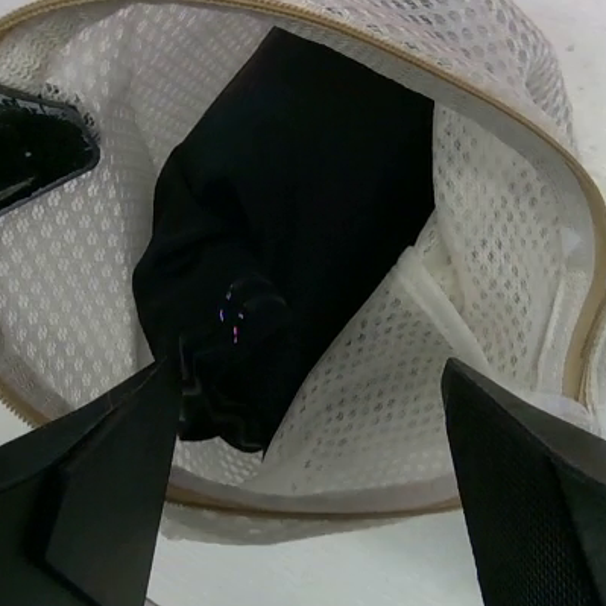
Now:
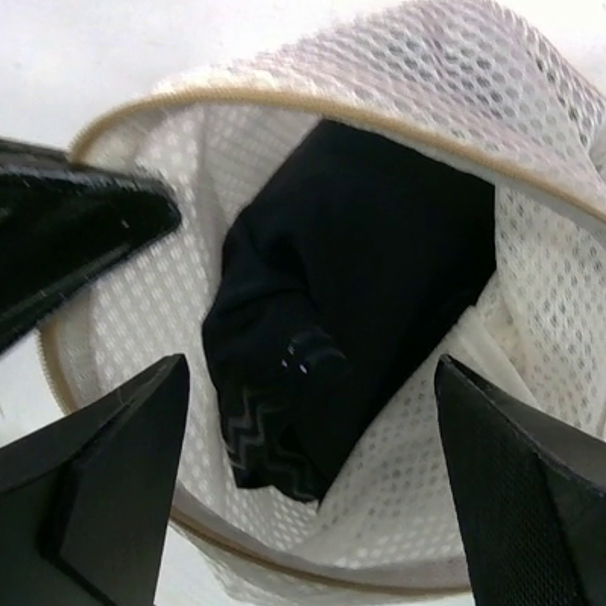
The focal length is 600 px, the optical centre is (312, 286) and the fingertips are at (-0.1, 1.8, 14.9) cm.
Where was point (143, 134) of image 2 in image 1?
[55, 45]
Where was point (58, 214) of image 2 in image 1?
out of view
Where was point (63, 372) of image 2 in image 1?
out of view
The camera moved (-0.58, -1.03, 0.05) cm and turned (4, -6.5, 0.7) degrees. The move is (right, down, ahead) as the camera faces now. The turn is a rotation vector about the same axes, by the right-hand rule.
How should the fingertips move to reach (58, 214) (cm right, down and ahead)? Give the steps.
In image 1: out of view, so can't triangulate
Depth by eye ~ 13.4 cm
Right of the camera = (x - centre x) * depth / focal length = (58 - 312) * 13.4 / 600 = -5.7 cm
Down from the camera = (y - centre y) * depth / focal length = (214 - 286) * 13.4 / 600 = -1.6 cm
Offset = (right, down, depth) - fingertips = (-5.7, -1.6, 13.4) - (-0.1, 1.8, 14.9) = (-5.6, -3.4, -1.5) cm
Would closing now pinch that exact spot? no
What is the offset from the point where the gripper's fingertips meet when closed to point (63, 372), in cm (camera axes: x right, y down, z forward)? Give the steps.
In image 1: out of view, so can't triangulate
Depth by eye ~ 15.3 cm
Right of the camera = (x - centre x) * depth / focal length = (63 - 312) * 15.3 / 600 = -6.3 cm
Down from the camera = (y - centre y) * depth / focal length = (372 - 286) * 15.3 / 600 = 2.2 cm
Offset = (right, down, depth) - fingertips = (-6.3, 2.2, 15.3) - (-0.1, 1.8, 14.9) = (-6.2, 0.4, 0.4) cm
Would closing now pinch that exact spot? no
